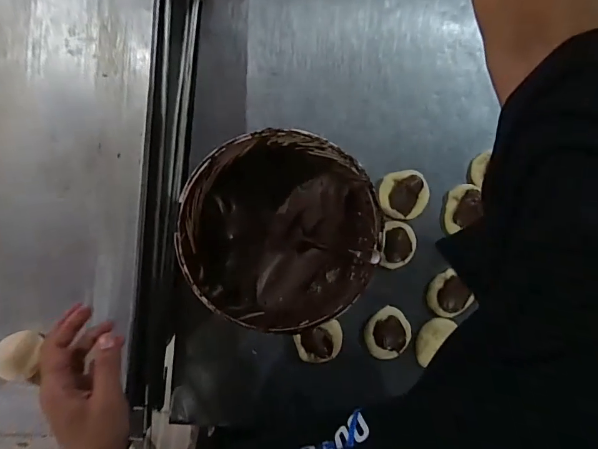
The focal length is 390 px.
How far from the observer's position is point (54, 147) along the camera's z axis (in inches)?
18.55

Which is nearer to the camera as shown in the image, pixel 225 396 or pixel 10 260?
pixel 10 260

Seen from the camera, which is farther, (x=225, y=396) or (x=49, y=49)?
(x=225, y=396)

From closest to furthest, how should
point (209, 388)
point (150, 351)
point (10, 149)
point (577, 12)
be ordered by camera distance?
point (577, 12) < point (10, 149) < point (150, 351) < point (209, 388)

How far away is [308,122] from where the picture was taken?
0.57 m

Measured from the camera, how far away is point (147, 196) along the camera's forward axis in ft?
1.57

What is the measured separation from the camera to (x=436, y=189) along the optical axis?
0.61 m

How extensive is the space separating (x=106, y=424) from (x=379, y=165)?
1.548ft

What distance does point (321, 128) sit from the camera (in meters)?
0.58

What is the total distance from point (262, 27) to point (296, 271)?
1.183ft

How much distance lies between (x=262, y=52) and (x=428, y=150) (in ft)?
0.97

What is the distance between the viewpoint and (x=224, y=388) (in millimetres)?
591

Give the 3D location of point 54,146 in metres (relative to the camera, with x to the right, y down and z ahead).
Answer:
(-0.292, -0.094, 0.471)

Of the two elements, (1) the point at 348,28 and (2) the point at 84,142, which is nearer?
(2) the point at 84,142

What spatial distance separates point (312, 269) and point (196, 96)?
308 millimetres

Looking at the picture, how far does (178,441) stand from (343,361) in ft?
3.98

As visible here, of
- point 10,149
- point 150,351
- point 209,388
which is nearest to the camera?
point 10,149

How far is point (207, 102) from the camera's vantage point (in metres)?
0.57

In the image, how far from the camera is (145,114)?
0.46 metres

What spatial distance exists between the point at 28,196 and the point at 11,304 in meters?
0.14

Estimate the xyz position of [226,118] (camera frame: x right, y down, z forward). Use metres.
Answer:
(-0.106, -0.157, 0.574)

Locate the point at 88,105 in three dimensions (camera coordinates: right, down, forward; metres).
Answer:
(-0.252, -0.143, 0.473)

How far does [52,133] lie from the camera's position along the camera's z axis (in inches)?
18.55
